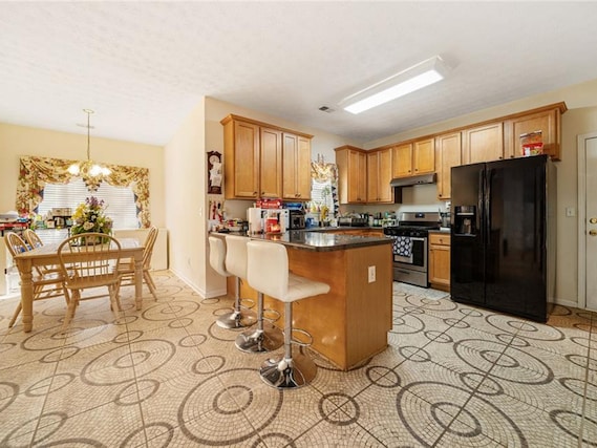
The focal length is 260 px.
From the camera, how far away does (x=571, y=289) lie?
3.21 metres

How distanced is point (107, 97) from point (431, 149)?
4856 mm

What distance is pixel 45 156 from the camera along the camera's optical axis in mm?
4655

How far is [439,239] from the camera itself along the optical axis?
383 cm

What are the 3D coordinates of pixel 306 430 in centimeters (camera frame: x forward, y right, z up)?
(138, 5, -110)

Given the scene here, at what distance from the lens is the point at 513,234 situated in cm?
291

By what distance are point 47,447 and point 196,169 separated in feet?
10.4

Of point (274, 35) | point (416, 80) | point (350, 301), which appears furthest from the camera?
point (416, 80)

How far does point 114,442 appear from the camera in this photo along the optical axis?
4.35 ft

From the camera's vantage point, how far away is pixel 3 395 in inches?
66.7

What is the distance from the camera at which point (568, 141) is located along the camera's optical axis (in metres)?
3.21

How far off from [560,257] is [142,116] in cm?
632

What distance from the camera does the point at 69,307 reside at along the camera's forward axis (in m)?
2.64

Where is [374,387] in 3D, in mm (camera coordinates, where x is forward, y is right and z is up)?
(1709, 502, -1085)

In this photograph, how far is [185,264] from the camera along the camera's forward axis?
4.41 meters

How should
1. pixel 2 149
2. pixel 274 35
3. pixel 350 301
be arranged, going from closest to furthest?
1. pixel 350 301
2. pixel 274 35
3. pixel 2 149

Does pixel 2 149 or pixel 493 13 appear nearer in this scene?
pixel 493 13

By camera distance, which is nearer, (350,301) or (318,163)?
(350,301)

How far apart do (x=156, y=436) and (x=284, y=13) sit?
2937 millimetres

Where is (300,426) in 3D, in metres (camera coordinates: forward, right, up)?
(1.41, 0.01, -1.10)

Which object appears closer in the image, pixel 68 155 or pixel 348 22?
pixel 348 22

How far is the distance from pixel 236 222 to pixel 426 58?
297cm

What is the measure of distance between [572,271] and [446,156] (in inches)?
85.7
